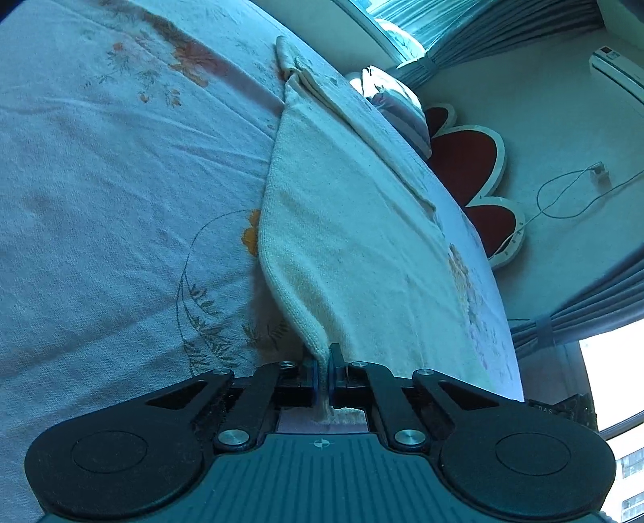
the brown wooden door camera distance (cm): not in view
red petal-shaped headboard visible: yes
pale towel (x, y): <342, 209>
